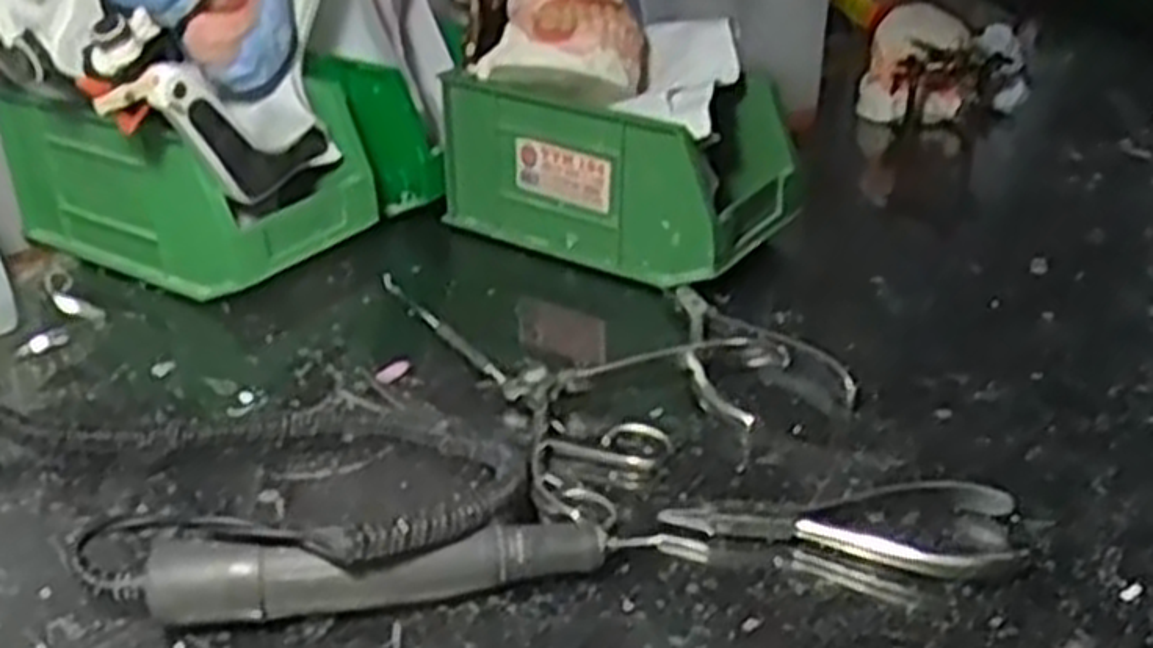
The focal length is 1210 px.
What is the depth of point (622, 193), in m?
0.606
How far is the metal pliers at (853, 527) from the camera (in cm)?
44.6
